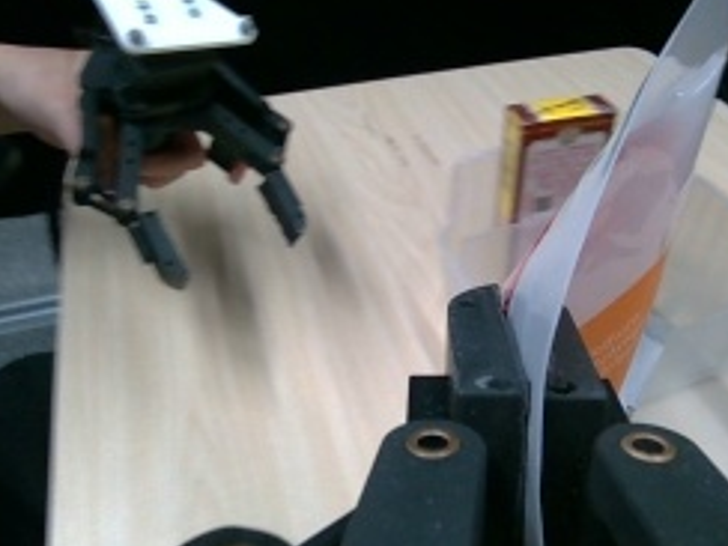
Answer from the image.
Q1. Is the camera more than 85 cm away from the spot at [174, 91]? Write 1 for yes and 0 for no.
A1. 0

